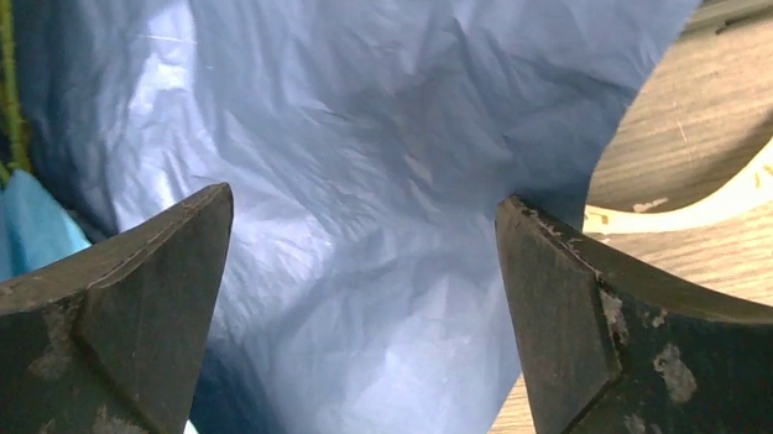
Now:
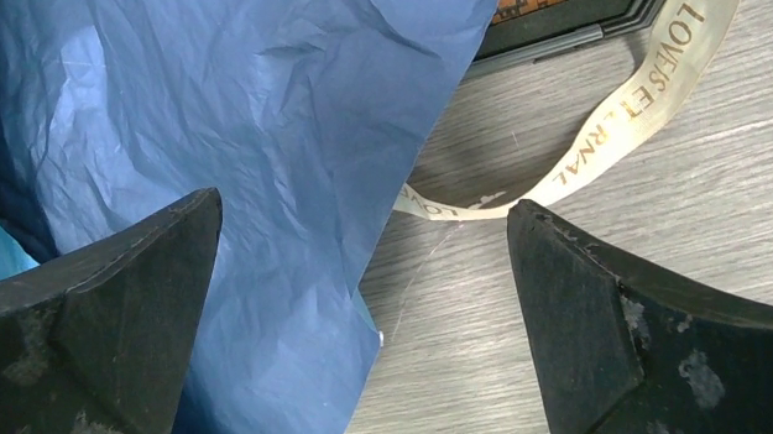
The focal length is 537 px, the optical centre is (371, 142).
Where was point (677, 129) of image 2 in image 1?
out of view
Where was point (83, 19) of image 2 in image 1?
out of view
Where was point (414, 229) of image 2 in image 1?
hidden
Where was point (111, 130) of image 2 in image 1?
[195, 110]
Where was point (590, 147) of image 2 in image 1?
out of view
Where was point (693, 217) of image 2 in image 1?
out of view
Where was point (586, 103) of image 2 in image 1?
out of view
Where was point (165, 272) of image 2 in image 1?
on the gripper
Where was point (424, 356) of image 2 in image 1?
hidden
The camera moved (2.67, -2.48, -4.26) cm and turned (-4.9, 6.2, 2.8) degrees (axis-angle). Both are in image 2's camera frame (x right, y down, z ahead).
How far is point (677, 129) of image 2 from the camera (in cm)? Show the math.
Match in image 1: out of view, so can't triangulate
Estimated depth: about 23.5 cm
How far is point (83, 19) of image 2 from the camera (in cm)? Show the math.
Match in image 1: out of view, so can't triangulate
Estimated depth: about 29.0 cm
